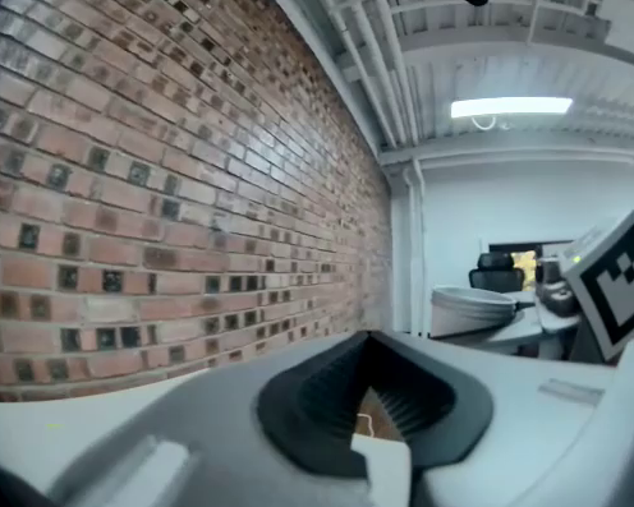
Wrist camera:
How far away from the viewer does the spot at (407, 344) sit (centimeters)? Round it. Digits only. 9
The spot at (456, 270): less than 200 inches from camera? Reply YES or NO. YES
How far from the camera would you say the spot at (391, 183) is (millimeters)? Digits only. 2620
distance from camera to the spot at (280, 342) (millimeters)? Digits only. 729
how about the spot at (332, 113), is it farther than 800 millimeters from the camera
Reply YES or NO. YES
